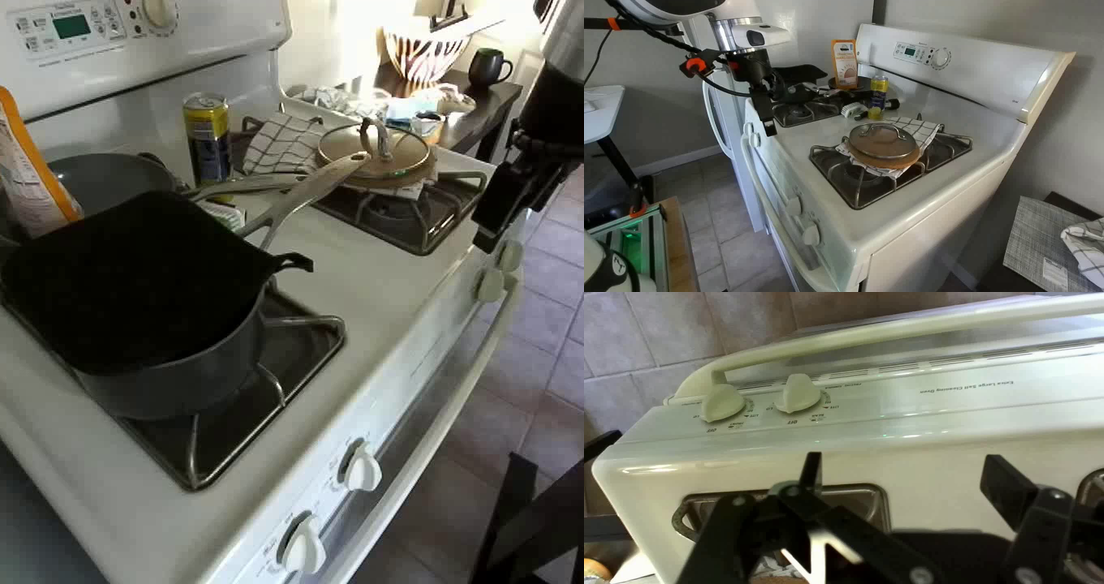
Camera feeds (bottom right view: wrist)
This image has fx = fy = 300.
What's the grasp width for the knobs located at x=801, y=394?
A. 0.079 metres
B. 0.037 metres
B
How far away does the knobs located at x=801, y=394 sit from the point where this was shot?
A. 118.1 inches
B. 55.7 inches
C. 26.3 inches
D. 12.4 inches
D
